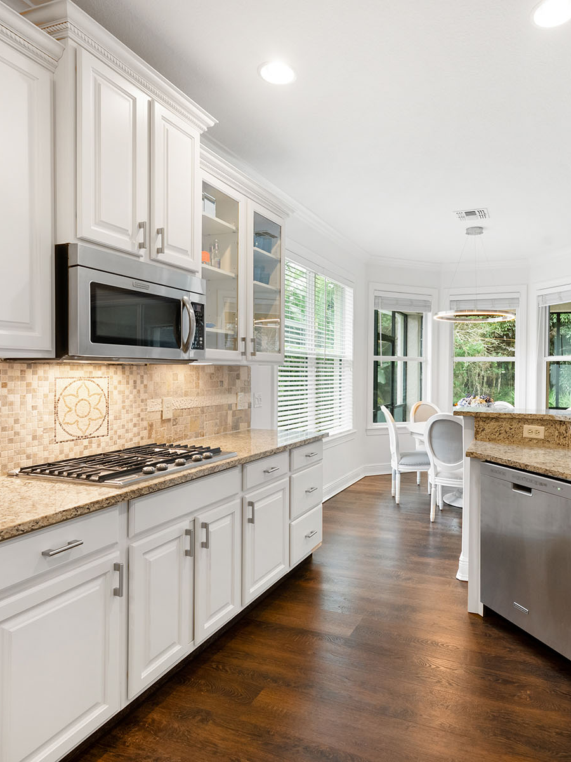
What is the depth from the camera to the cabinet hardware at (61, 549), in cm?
148.2
